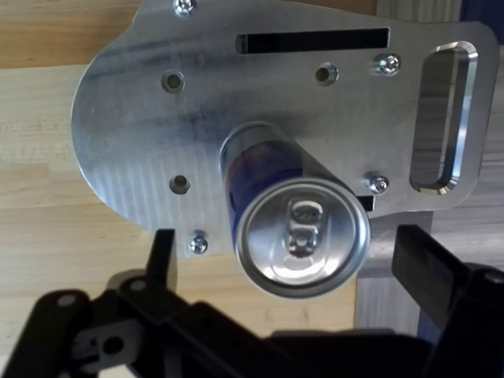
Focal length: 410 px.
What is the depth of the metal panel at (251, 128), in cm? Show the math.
Actual size ≈ 27.9 cm
Opposite edges: (72, 128), (485, 128)
Apparent size = 485 − 72 = 413 px
Depth = focal length × actual size ÷ apparent size = 410 × 27.9 ÷ 413 = 27.7 cm
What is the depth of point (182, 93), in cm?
26.8
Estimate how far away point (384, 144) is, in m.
0.281
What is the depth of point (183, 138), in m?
0.277
